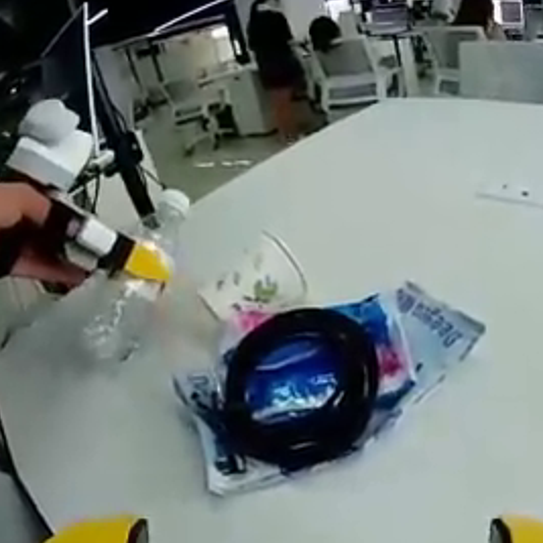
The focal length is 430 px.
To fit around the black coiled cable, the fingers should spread 4.0in.
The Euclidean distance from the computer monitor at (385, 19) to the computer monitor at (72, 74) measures 131.3in.
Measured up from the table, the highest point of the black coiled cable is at 1.9in.
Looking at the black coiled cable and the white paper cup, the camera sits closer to the black coiled cable.
